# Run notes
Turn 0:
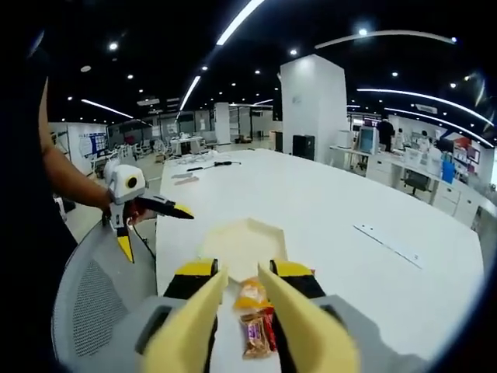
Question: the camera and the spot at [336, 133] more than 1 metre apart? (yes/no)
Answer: yes

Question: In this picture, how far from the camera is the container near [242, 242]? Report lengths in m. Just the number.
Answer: 0.42

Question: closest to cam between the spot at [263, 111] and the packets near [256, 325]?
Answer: packets near [256, 325]

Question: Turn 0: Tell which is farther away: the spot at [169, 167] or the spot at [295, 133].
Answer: spot at [295, 133]

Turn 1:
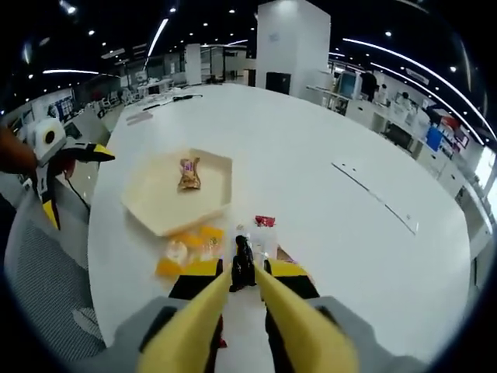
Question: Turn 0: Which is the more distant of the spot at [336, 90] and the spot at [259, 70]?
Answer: spot at [259, 70]

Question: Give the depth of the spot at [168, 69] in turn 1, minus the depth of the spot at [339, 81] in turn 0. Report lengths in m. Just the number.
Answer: 1.94

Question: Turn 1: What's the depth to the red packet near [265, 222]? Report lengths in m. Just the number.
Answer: 0.24

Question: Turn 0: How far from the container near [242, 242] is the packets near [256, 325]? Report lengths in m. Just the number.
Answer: 0.24

